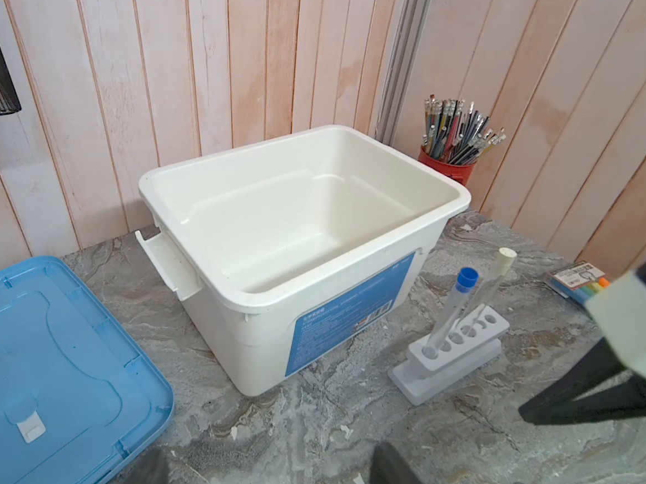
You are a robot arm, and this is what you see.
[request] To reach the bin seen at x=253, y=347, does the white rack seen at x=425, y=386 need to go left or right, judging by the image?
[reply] left
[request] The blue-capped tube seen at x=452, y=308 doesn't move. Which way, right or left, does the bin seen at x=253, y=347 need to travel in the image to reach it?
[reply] right
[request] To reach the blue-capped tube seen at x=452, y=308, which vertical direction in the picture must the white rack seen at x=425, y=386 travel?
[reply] up
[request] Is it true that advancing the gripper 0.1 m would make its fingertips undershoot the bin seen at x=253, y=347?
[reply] Yes.
